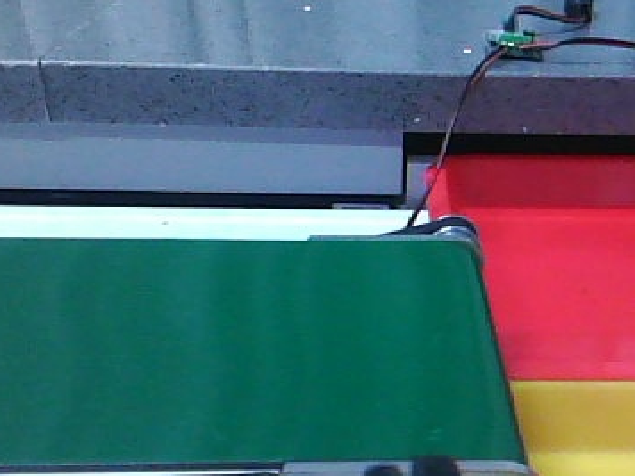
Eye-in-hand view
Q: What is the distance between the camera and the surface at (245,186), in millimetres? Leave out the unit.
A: 601
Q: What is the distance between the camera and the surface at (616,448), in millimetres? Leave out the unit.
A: 359
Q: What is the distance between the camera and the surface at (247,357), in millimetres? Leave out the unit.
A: 318
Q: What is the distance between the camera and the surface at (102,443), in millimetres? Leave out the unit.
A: 277
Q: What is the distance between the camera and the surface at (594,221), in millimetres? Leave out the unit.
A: 561
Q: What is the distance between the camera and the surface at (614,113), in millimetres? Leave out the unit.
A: 536
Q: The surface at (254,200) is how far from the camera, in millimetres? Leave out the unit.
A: 605
